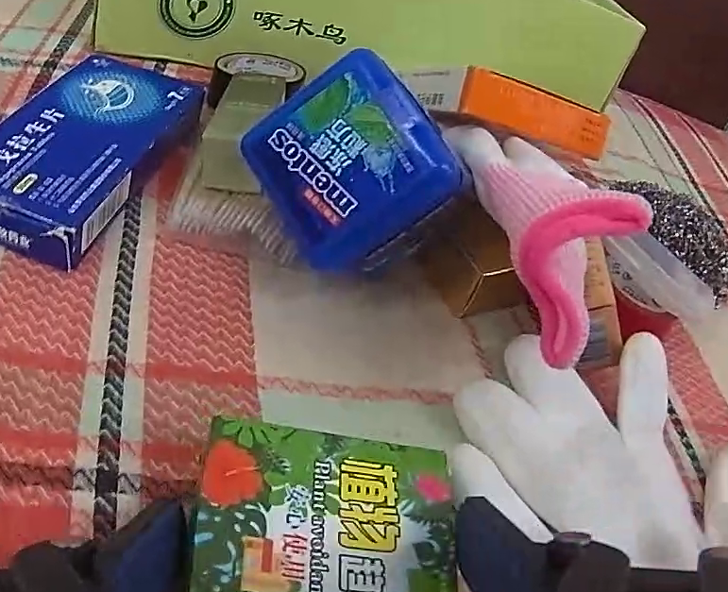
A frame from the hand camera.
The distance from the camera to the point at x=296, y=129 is 8.2 inches.
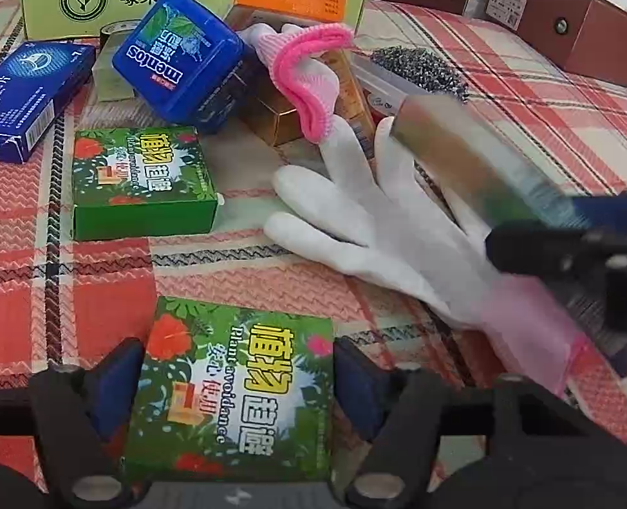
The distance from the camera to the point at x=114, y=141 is 8.1 inches.
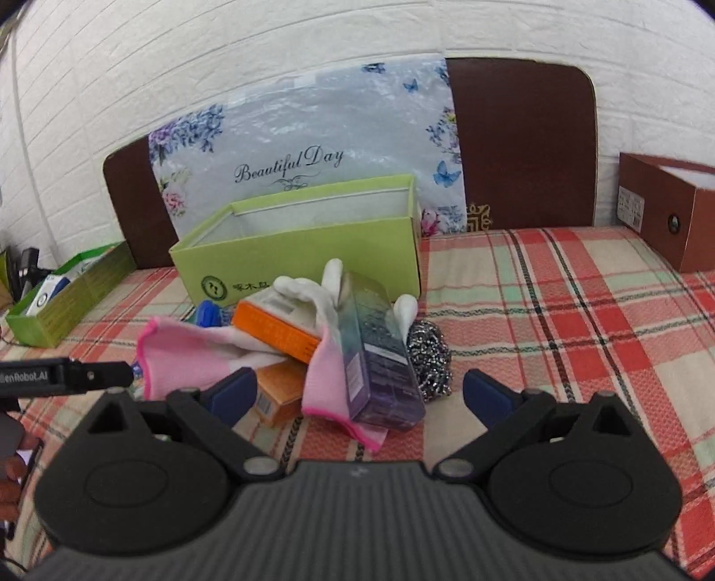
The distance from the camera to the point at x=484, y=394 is 4.3 inches.
